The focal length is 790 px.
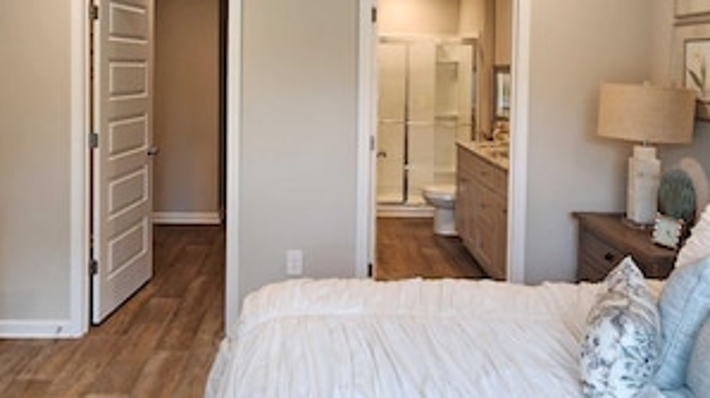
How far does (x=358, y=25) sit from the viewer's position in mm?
4241

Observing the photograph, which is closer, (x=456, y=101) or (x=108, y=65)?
(x=108, y=65)

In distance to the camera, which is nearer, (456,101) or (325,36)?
(325,36)

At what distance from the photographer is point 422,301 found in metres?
2.55

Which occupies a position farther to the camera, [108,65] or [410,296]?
[108,65]

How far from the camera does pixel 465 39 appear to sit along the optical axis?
8.24 meters

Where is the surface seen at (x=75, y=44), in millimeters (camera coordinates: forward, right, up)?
(4136, -1504, 831)

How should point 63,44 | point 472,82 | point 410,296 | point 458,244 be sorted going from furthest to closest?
point 472,82, point 458,244, point 63,44, point 410,296

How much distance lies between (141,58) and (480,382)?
150 inches

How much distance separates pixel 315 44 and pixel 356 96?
356 mm

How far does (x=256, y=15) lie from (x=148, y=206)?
5.92 feet

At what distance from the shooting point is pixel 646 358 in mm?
1765

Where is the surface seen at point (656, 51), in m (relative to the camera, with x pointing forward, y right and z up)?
(4.29, 1.58, 0.78)

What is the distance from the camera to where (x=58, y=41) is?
4.12 m

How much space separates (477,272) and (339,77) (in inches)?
89.6

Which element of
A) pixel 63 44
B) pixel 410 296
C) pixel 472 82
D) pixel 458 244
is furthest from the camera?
pixel 472 82

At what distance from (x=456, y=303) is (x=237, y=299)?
2.08m

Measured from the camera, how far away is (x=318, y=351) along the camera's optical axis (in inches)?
80.7

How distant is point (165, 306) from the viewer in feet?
16.1

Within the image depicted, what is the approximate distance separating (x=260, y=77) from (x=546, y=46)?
154cm

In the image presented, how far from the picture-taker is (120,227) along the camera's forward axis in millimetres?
4790

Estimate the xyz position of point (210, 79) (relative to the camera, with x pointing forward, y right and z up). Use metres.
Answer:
(7.72, -1.43, 1.18)

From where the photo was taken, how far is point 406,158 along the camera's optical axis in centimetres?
840
